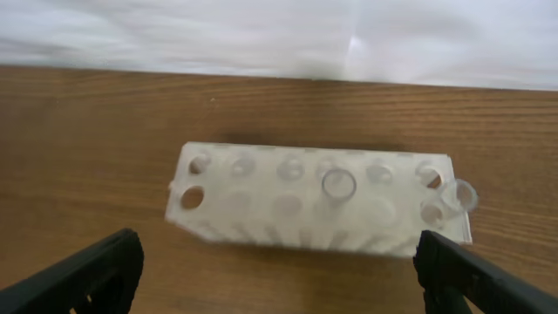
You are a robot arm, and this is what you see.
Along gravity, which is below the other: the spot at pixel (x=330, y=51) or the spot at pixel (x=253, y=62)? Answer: The spot at pixel (x=253, y=62).
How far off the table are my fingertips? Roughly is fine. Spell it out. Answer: Sixteen centimetres.
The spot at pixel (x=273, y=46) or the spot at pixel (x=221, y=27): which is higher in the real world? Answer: The spot at pixel (x=221, y=27).
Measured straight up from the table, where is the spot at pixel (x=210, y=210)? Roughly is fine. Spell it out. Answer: Eight centimetres.
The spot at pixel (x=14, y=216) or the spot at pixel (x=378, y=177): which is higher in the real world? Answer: The spot at pixel (x=378, y=177).
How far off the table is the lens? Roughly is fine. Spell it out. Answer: Twenty-six centimetres.
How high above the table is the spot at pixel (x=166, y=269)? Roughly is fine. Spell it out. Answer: Zero centimetres.
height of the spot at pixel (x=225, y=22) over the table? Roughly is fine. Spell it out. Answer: Seven centimetres.
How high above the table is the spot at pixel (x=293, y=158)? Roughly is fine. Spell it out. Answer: Nine centimetres.
